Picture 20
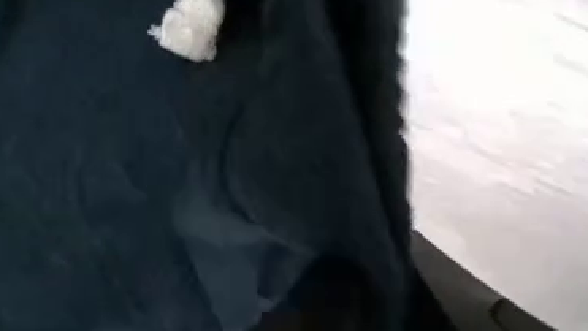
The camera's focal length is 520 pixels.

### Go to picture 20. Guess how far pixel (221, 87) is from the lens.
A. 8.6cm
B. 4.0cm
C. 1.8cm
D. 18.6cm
D.

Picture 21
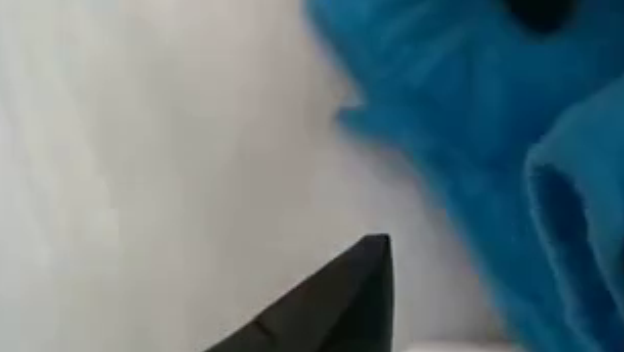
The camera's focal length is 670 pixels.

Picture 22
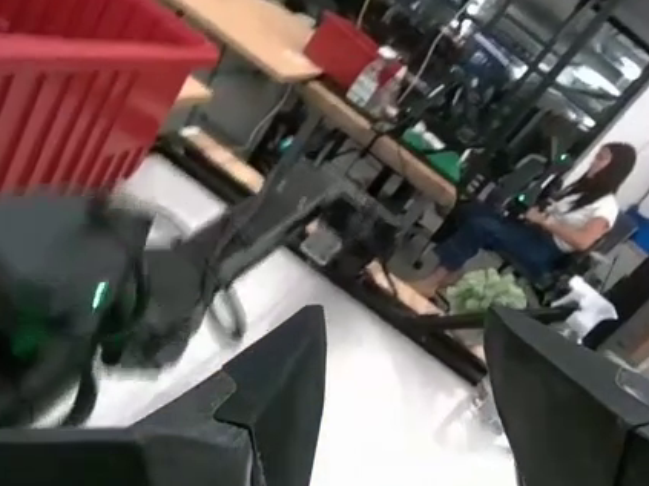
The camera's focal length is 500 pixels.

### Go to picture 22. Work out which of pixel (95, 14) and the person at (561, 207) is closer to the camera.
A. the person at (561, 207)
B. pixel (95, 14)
B.

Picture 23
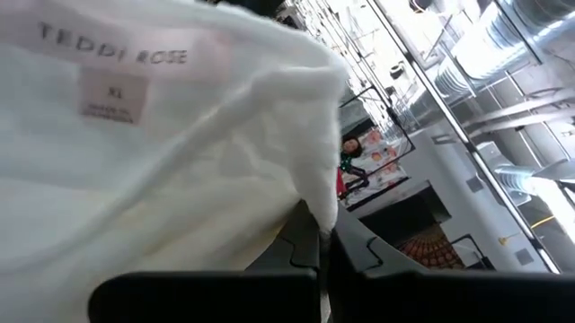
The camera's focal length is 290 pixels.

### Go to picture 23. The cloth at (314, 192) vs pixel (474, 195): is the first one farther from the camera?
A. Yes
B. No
B.

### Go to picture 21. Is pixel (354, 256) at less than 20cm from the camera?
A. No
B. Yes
B.

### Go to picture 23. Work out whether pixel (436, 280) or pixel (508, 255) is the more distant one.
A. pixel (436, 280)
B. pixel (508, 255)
B.

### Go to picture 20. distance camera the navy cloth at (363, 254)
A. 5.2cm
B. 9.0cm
B.

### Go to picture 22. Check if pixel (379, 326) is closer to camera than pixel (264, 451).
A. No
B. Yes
A.

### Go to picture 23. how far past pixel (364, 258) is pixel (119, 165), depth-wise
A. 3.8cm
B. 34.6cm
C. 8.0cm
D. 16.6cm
C.

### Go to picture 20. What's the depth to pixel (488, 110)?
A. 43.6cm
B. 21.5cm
B.

